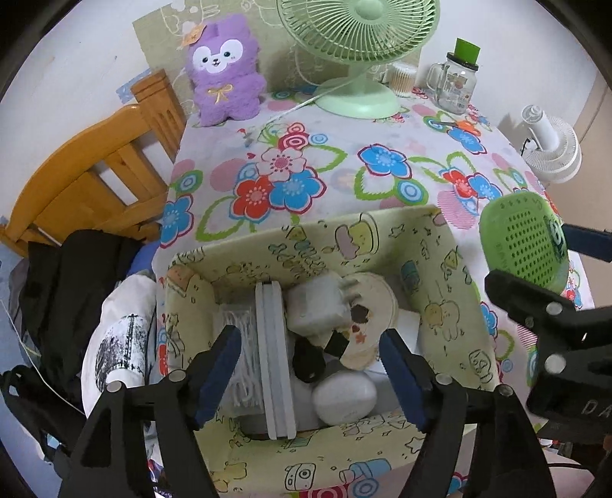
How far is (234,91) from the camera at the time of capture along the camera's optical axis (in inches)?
12.08

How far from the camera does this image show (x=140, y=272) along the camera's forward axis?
0.47 meters

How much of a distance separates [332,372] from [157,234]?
0.76 meters

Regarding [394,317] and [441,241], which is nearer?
[441,241]

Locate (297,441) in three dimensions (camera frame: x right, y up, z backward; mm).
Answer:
(-8, -129, -139)

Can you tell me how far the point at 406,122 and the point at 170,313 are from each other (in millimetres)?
451

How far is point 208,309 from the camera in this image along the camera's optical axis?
166 mm

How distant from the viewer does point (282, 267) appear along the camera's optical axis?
0.562 feet

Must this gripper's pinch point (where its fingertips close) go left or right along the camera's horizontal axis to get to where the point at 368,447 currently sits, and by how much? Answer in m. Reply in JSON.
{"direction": "right", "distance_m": 0.037}

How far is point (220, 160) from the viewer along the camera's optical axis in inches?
12.60

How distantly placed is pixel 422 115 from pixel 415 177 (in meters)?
0.21

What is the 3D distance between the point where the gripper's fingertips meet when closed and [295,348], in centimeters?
6.5

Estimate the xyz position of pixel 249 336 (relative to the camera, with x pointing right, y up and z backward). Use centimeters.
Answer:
(-4.4, -5.2, -17.0)

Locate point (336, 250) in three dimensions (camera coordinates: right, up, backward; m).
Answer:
(0.020, 0.012, -0.168)

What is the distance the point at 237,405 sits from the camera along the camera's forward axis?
0.15 m

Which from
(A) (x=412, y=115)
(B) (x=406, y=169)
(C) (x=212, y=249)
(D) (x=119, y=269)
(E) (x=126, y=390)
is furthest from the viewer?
(D) (x=119, y=269)

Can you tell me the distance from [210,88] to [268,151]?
17.7cm

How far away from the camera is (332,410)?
162 millimetres

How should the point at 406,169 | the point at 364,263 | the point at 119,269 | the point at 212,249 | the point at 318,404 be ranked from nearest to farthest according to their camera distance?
1. the point at 212,249
2. the point at 318,404
3. the point at 364,263
4. the point at 406,169
5. the point at 119,269

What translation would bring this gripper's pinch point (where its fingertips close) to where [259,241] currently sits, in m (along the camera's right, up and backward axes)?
(-0.030, 0.051, -0.013)

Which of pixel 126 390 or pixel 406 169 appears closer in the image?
pixel 126 390

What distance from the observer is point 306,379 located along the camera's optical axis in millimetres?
180

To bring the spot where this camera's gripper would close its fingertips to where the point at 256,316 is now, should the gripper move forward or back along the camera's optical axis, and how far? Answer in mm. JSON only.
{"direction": "forward", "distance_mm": 42}

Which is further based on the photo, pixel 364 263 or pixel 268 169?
pixel 268 169

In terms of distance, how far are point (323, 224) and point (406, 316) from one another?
10.5 cm

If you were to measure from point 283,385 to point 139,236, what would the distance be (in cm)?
77.6

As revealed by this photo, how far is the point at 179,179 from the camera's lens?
312 millimetres
